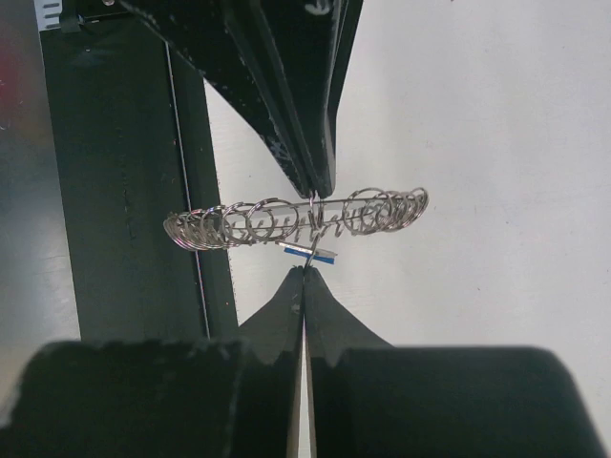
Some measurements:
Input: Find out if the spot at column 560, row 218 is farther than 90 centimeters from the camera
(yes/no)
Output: no
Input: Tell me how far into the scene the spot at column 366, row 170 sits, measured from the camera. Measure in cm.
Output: 39.5
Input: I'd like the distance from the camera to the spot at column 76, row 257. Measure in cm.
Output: 39.3
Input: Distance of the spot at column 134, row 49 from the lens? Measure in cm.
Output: 39.3
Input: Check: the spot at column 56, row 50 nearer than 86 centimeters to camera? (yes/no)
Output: yes
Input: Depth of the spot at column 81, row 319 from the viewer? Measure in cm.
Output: 39.3
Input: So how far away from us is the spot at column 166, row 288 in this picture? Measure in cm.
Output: 39.4
